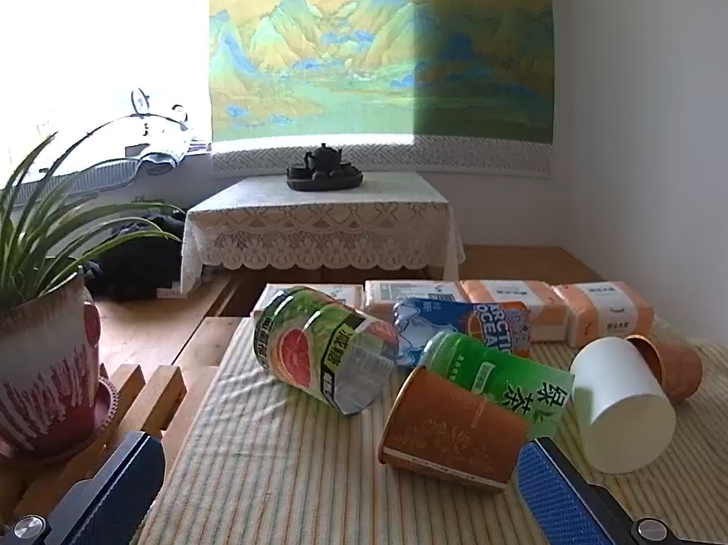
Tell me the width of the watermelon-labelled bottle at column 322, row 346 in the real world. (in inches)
Roughly 3.0 in
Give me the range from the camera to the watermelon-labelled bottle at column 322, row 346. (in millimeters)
Roughly 323 mm
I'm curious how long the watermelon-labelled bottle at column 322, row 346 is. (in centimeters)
Roughly 12.5 cm
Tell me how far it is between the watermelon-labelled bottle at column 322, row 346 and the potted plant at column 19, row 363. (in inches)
Roughly 9.2 in
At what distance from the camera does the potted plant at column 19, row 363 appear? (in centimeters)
Roughly 24.8 cm
